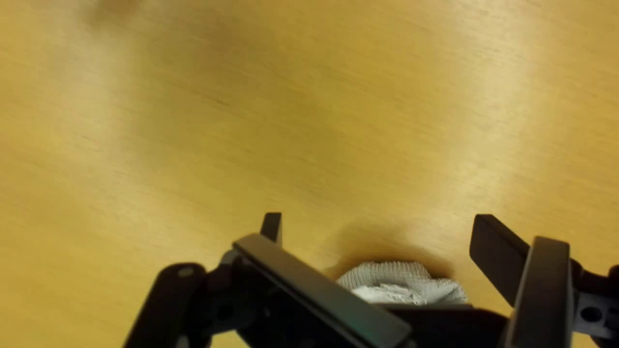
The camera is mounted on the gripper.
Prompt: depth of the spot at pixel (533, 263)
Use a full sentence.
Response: In this image, the depth of the spot at pixel (533, 263) is roughly 10.7 centimetres.

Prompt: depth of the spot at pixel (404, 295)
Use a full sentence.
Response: In this image, the depth of the spot at pixel (404, 295) is roughly 35.8 centimetres.

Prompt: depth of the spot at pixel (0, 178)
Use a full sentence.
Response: In this image, the depth of the spot at pixel (0, 178) is roughly 44.0 centimetres.

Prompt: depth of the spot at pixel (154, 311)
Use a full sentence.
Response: In this image, the depth of the spot at pixel (154, 311) is roughly 8.6 centimetres.

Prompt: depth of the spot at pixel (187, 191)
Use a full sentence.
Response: In this image, the depth of the spot at pixel (187, 191) is roughly 40.7 centimetres.

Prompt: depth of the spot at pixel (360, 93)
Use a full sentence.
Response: In this image, the depth of the spot at pixel (360, 93) is roughly 34.4 centimetres.

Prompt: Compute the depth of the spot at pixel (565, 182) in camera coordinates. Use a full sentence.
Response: The photo places the spot at pixel (565, 182) at a depth of 33.9 centimetres.

